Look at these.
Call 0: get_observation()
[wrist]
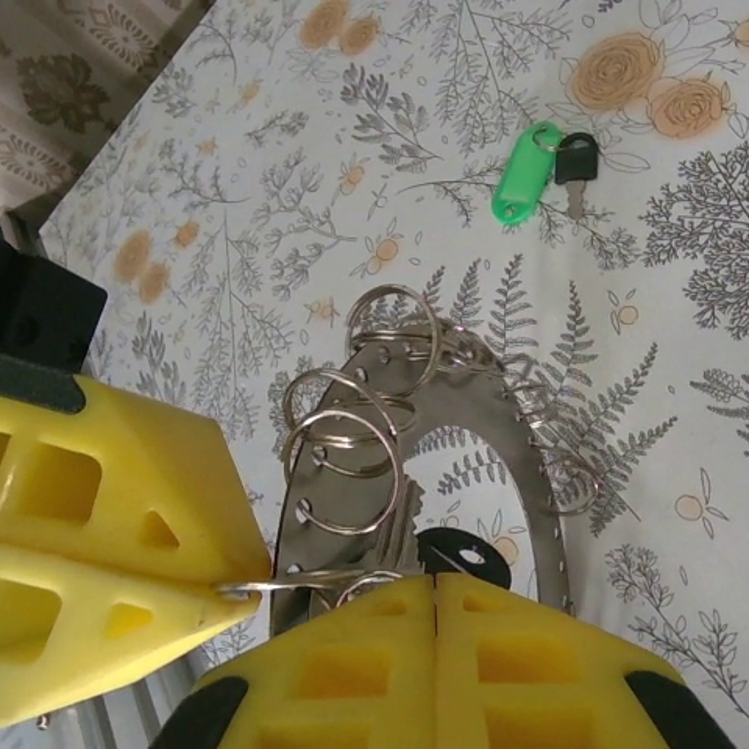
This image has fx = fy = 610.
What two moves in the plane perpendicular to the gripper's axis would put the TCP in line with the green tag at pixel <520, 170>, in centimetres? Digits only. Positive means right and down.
(4, -4)
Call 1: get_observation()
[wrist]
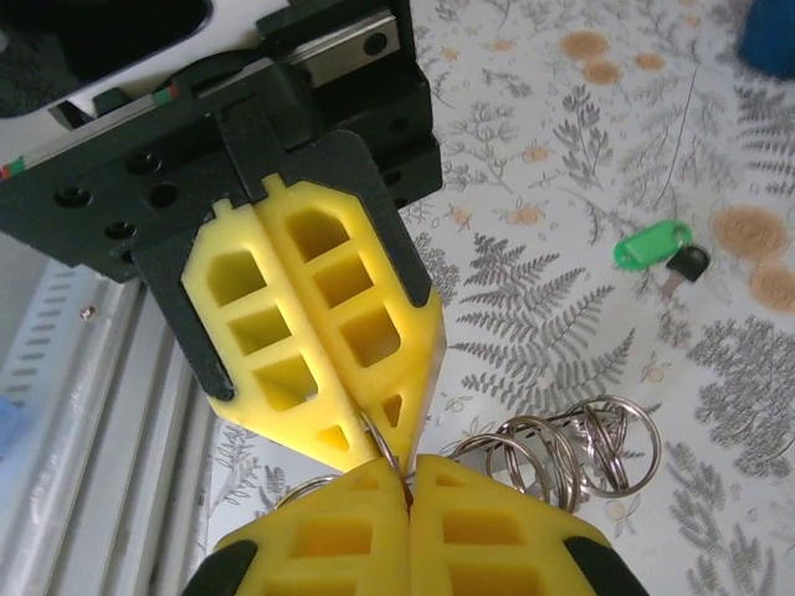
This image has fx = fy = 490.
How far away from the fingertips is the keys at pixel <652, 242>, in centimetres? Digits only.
25
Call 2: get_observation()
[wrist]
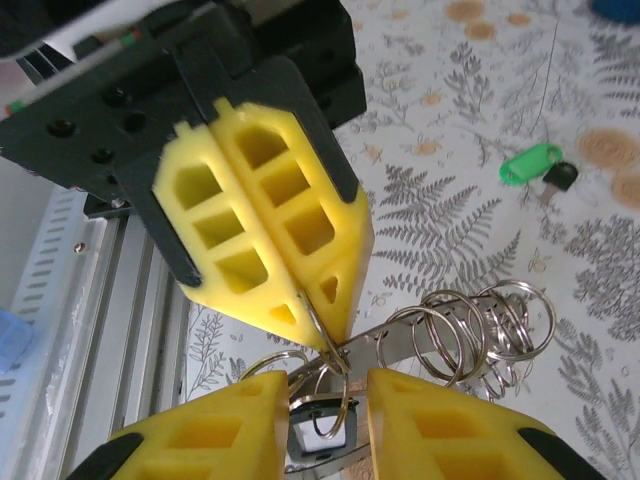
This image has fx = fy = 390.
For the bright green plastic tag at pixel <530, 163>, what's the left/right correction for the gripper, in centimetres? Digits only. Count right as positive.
15
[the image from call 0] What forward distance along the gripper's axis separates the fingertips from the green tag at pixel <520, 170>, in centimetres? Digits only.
21
